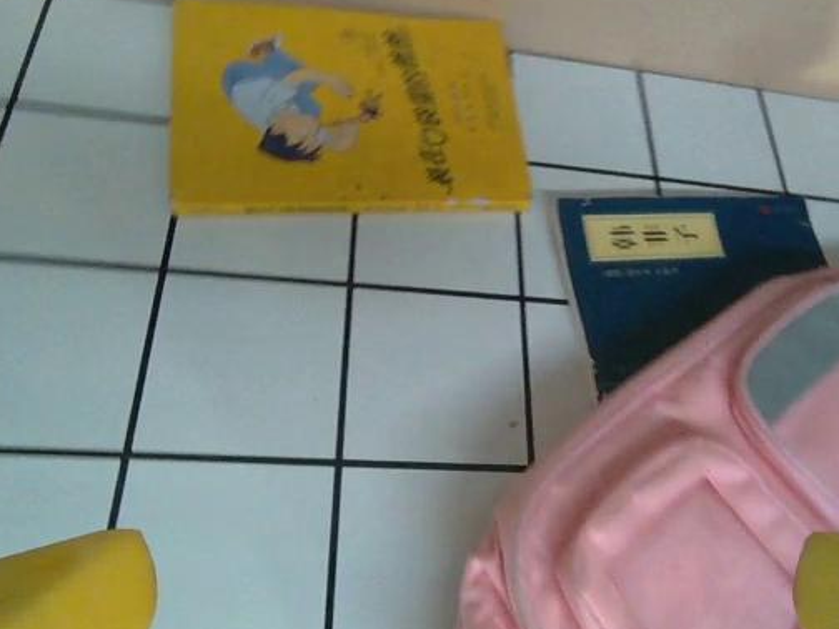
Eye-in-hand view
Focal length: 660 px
> Suppose the bag at (834, 403) gets bumped rightward in the photo. Does that move it toward the centre?
no
> Could a small leftward step, from the camera's view, help line the gripper up with the yellow book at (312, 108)?
yes
> To move the bag at (834, 403) farther from the middle of the picture, which way would it have to go, left or right?
right
